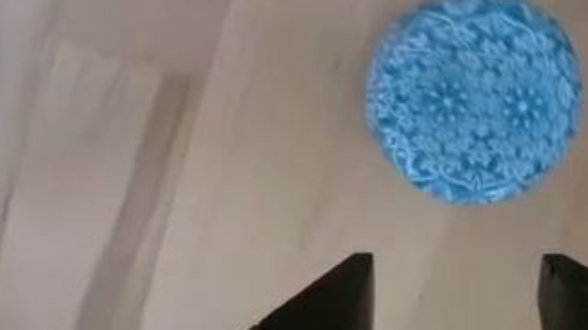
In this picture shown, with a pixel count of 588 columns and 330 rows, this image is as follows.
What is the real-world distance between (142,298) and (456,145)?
0.12 m

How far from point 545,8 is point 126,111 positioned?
143 millimetres

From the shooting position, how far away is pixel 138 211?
0.21 metres

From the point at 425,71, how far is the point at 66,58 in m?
0.11

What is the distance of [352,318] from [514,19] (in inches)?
4.31

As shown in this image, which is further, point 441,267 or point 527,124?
point 441,267

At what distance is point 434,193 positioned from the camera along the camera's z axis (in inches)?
6.60

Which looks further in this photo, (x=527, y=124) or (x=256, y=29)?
(x=256, y=29)

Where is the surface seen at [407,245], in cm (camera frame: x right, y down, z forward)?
(4.2, 3.0, 21.2)

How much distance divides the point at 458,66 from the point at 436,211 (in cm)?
6.8

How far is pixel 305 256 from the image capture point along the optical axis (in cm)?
21.2

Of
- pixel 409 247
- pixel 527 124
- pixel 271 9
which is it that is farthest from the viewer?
pixel 409 247

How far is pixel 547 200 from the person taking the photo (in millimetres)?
210

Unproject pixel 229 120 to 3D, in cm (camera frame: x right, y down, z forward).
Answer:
(-2.0, -1.4, 20.0)

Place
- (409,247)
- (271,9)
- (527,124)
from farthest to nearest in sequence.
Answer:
(409,247) → (271,9) → (527,124)

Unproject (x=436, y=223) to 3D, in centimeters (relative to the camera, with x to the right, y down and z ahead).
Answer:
(5.2, 2.2, 21.1)

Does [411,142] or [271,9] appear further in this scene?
[271,9]

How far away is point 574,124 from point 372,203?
2.96 inches

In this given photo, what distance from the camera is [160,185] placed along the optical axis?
0.20 m

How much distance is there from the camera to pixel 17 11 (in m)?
0.19

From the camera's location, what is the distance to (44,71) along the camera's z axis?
19.5 centimetres

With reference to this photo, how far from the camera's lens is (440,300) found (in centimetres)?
21.8

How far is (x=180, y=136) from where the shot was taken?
201 mm
